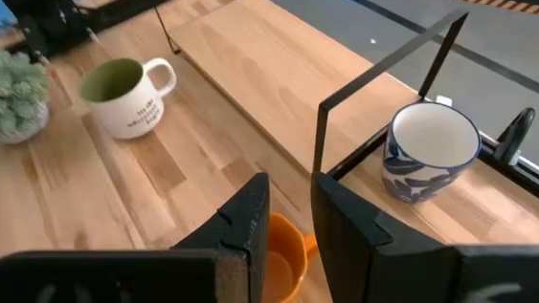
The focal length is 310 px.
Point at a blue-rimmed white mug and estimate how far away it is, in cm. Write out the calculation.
Position in the image: (433, 143)
Opposite edges: (384, 187), (460, 112)
Size in the image = sqrt((460 - 384)**2 + (187 - 112)**2) = 107 px
True size ~ 11.9 cm
Depth = focal length * true size / size in the image = 310 * 11.9 / 107 = 34.5 cm
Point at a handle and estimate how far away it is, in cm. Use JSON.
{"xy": [156, 62], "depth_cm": 48.0}
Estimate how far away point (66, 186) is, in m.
0.45
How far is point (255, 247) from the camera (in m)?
0.06
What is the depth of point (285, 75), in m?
0.48
